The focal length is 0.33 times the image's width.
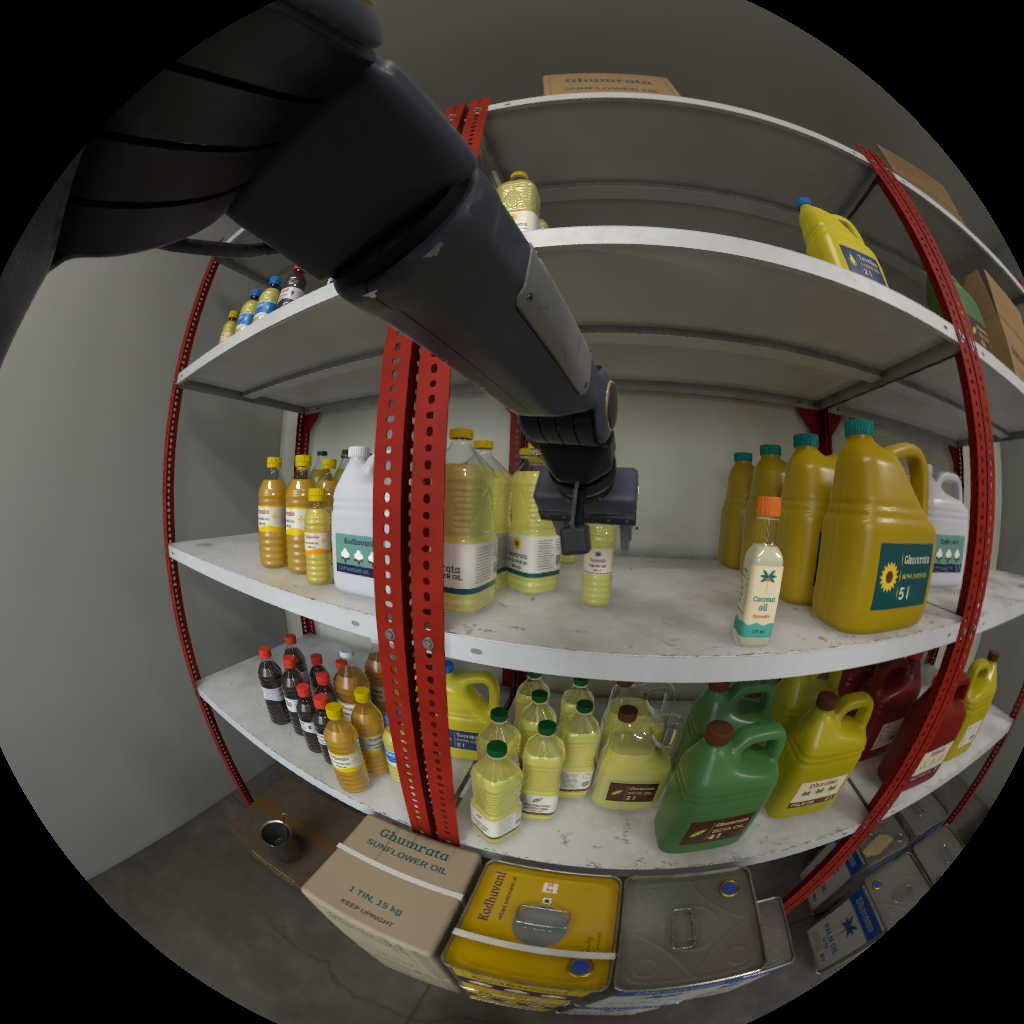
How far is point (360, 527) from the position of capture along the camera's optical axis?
45.4cm

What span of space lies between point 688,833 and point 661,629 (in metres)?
0.396

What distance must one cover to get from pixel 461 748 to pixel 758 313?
1052 millimetres

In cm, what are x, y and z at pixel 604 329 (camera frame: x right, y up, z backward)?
(17.6, 34.7, -56.5)

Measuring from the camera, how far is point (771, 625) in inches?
11.33

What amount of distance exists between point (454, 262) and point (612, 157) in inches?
33.27

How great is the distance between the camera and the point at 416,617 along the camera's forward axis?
1.234 ft

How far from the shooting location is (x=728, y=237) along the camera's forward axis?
10.09 inches

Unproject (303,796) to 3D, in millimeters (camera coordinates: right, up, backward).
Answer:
(-748, -1021, -745)

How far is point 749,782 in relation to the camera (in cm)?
30.6

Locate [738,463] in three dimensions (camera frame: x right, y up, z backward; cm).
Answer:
(56.0, 12.0, -70.6)

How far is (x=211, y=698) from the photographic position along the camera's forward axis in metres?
0.614

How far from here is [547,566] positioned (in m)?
0.526

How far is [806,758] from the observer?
0.322 metres

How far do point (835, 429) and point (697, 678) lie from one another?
0.986m

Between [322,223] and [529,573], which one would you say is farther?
[529,573]

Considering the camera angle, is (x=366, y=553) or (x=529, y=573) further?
(x=529, y=573)

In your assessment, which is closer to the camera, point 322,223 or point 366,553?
point 322,223

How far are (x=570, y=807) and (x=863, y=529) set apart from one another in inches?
27.44

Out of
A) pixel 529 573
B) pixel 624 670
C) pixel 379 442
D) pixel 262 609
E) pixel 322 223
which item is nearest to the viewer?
pixel 322 223

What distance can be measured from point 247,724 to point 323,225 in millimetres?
1046

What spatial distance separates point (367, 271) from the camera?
0.082m

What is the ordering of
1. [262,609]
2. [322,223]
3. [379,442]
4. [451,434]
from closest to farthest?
1. [322,223]
2. [379,442]
3. [451,434]
4. [262,609]
